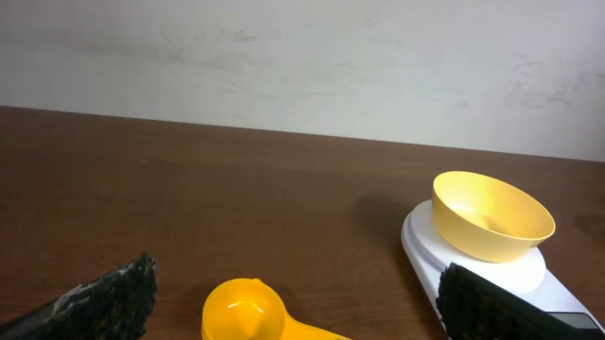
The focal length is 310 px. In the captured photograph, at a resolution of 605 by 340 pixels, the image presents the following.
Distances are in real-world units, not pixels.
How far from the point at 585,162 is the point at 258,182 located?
0.786 metres

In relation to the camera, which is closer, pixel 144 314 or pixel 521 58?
pixel 144 314

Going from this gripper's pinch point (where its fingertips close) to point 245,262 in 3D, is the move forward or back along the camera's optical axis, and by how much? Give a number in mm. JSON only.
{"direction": "forward", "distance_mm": 223}

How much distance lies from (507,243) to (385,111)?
392mm

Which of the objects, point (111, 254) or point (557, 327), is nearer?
point (557, 327)

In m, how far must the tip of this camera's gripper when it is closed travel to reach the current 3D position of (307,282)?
0.226

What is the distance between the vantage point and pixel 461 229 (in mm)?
300

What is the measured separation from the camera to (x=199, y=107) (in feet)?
1.938

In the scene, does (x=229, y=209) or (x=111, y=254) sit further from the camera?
(x=229, y=209)

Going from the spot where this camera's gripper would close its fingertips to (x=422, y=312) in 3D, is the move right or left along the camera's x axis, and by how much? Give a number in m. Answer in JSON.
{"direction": "right", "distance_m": 0.116}

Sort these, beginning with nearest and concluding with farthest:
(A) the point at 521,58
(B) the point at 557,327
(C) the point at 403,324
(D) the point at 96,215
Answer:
(B) the point at 557,327 < (C) the point at 403,324 < (D) the point at 96,215 < (A) the point at 521,58

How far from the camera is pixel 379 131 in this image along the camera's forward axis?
25.49 inches

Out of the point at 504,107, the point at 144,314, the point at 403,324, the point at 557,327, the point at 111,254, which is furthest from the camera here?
the point at 504,107

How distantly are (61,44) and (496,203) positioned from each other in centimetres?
71.0

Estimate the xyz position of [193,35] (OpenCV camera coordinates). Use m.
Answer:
(-0.190, -0.234, 0.527)

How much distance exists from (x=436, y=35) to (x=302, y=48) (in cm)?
24.8

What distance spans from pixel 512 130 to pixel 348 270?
574 mm

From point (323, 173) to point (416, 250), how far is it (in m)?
0.206

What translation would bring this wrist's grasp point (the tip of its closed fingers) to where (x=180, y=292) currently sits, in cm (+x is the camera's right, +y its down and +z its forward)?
(-11.1, 7.7, 18.2)

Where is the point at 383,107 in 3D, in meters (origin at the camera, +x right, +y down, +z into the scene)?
(0.163, -0.128, 0.621)

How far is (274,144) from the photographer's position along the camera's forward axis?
22.47 inches

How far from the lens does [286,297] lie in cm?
28.8

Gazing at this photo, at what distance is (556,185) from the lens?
0.589 metres

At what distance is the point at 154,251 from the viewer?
31.2cm

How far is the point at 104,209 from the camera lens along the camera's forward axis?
1.168 ft

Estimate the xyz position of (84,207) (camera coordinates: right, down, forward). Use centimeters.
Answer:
(-25.4, 4.3, 35.4)

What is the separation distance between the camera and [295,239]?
35.9 cm
